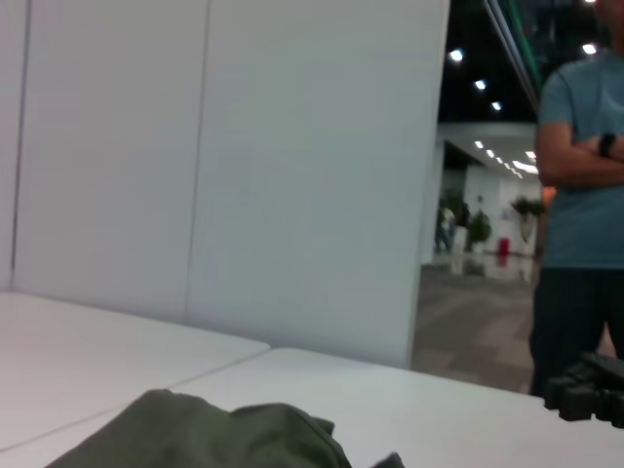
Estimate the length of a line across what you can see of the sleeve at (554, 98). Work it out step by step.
Real size ≈ 7.5 cm
Opposite edges: (541, 98), (571, 98)
Size in pixels = 571 − 541 = 30 px
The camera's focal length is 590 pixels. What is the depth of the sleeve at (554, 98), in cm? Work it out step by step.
Distance from the camera = focal length × real size / size in pixels = 590 × 7.5 / 30 = 147.5 cm
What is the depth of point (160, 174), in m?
1.03
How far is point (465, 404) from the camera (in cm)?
70.4
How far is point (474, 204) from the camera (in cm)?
576.8
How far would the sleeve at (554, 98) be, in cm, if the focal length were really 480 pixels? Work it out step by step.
Distance from the camera = focal length × real size / size in pixels = 480 × 7.5 / 30 = 120.0 cm
